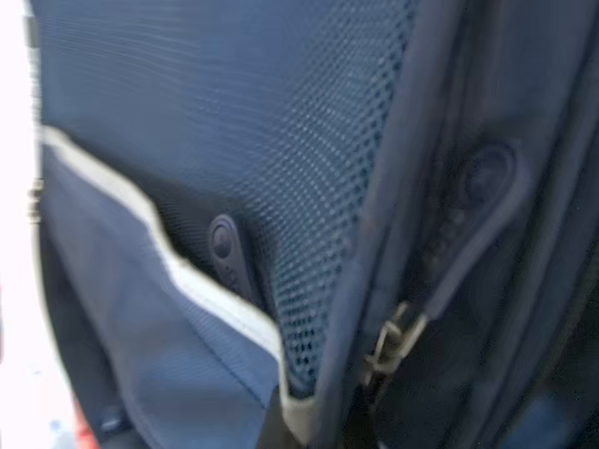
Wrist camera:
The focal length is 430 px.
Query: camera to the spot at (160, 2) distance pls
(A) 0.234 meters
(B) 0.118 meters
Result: (B) 0.118 meters
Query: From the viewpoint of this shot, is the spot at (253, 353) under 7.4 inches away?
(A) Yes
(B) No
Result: (A) Yes
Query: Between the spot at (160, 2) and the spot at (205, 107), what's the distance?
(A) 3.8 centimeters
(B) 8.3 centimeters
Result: (A) 3.8 centimeters
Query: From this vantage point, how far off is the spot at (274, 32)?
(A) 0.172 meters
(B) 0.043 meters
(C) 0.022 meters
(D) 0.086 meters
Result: (D) 0.086 meters
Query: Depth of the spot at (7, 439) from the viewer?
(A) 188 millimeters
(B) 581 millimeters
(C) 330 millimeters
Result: (B) 581 millimeters
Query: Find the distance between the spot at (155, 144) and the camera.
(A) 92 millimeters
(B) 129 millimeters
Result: (B) 129 millimeters
